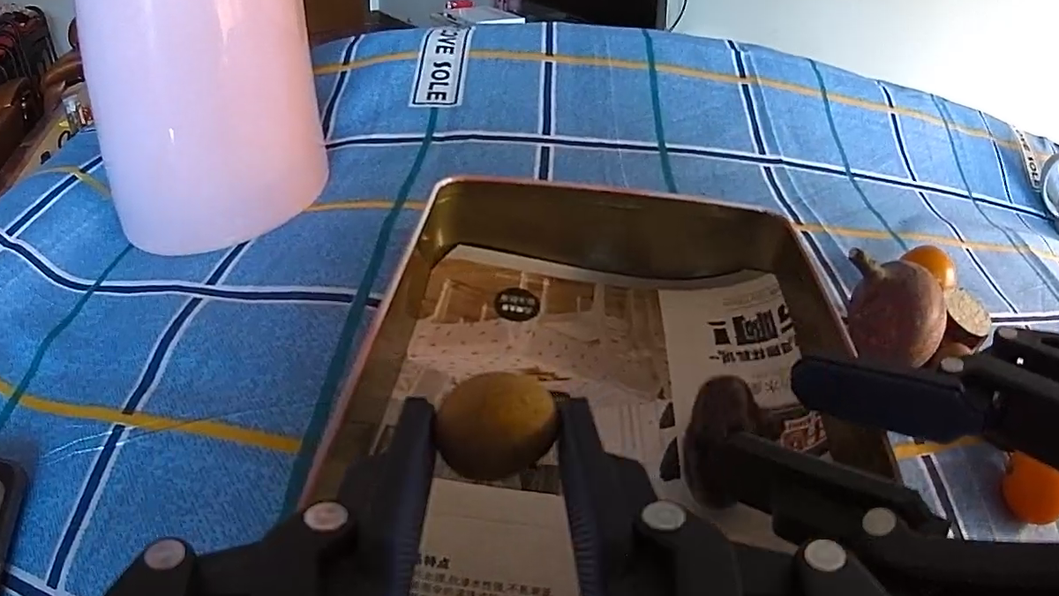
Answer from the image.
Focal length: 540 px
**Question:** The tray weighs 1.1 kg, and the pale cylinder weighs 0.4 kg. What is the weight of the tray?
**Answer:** 1.1 kg

**Question:** How wide is the round yellow-brown fruit at x=499, y=426, for grasping purposes (inches)?
**Answer:** Around 1.0 inches across.

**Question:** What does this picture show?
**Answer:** A black gripper holds a round yellow-brown item over a paper-lined tray on a blue checked cloth, with a pale cylinder and other produce nearby.

**Question:** Estimate the distance between the camera and the round yellow-brown fruit at x=499, y=426. I need it in inches.
**Answer:** I'd estimate 4.2 inches.

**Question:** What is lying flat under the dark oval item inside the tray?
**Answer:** Printed paper

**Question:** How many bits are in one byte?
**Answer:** Eight

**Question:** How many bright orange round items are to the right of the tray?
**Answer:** Two

